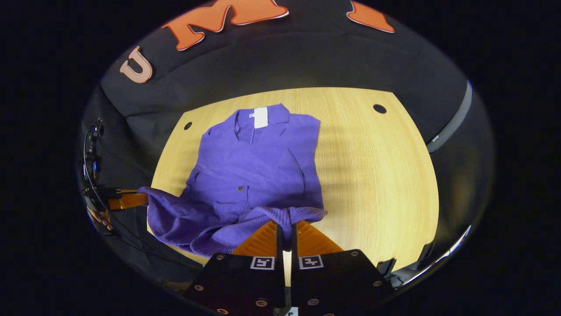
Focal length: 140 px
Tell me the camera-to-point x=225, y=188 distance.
34.6 centimeters

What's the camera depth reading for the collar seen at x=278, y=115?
45.3 centimeters

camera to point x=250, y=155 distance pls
37.6 centimeters

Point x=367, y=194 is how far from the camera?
28.8 centimeters

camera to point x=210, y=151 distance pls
42.2 centimeters

